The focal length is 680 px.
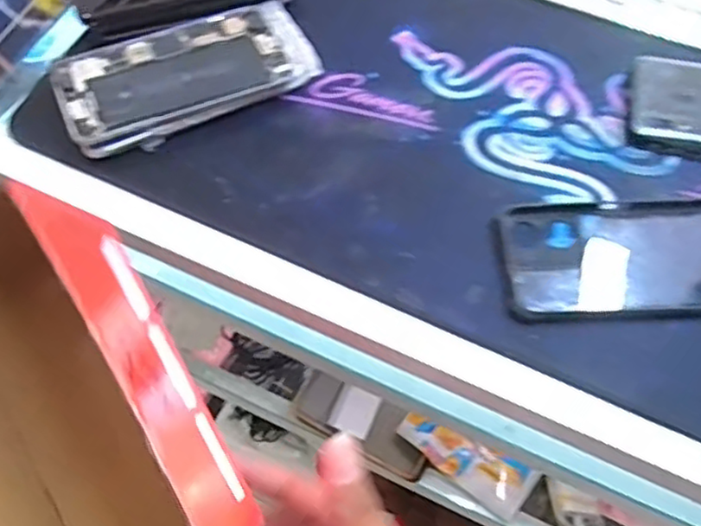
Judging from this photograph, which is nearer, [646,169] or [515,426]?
[646,169]

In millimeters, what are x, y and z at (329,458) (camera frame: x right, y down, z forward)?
(-10, 87, 299)

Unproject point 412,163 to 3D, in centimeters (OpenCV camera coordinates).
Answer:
(4.0, -6.6, 47.0)

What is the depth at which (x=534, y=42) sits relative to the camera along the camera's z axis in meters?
0.535

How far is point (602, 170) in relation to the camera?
0.476m

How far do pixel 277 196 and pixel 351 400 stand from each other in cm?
45.0

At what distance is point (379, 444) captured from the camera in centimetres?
82.1

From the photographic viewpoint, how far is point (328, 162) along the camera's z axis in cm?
46.4

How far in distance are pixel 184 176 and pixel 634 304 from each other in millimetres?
293

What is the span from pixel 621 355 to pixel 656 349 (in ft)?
0.069

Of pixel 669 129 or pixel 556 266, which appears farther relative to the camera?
pixel 669 129

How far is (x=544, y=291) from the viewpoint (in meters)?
0.423

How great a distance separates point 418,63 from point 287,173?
138 mm

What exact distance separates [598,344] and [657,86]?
204mm

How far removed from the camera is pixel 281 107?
1.584 ft

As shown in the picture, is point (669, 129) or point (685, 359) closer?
point (685, 359)

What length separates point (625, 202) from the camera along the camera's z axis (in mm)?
462

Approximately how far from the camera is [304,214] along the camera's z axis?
443mm

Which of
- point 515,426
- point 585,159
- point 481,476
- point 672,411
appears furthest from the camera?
point 481,476

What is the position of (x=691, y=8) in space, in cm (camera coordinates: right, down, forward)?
(27.9, -20.8, 61.3)

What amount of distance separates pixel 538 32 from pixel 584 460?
34.4 centimetres

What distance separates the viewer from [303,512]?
336 mm

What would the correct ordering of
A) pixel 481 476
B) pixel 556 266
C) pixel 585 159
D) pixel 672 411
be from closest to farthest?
pixel 672 411 < pixel 556 266 < pixel 585 159 < pixel 481 476
